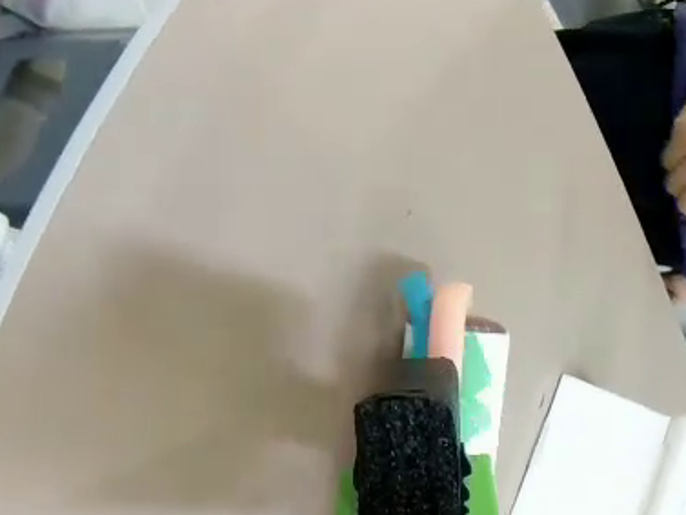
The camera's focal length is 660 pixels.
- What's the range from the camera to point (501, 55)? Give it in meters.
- 0.302 m
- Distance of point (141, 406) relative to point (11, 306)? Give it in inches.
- 2.1 in
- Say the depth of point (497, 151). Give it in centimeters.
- 31.2 cm
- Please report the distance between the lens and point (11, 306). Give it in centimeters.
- 15.6 cm
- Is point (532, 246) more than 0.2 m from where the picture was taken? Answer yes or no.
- yes
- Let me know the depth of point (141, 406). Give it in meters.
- 0.190 m
